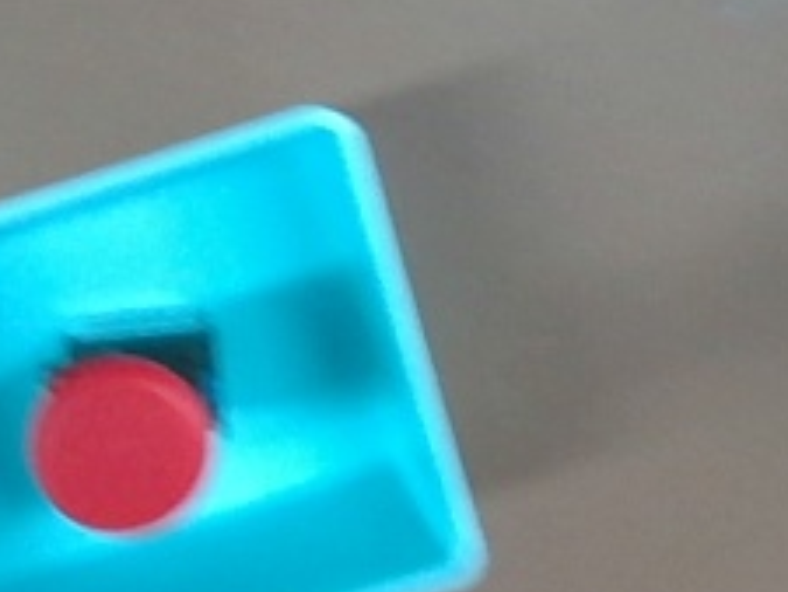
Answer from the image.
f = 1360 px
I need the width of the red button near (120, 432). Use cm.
~3.5 cm
